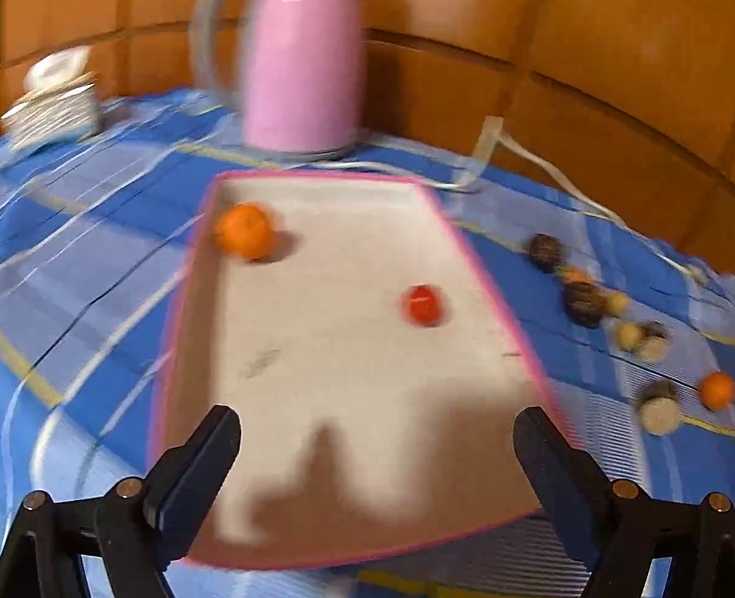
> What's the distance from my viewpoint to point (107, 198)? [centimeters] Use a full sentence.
Along the camera's viewing axis, point (107, 198) is 31.6 cm out.
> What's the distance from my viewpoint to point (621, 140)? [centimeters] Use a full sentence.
Along the camera's viewing axis, point (621, 140) is 43.5 cm out.
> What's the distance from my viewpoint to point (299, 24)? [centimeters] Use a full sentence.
Along the camera's viewing axis, point (299, 24) is 30.1 cm out.
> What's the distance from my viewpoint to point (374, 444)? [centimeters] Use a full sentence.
Along the camera's viewing axis, point (374, 444) is 17.7 cm out.
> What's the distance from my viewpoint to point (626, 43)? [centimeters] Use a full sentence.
Along the camera's viewing axis, point (626, 43) is 34.1 cm out.
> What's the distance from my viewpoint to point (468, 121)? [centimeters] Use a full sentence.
Along the camera's viewing axis, point (468, 121) is 50.1 cm out.
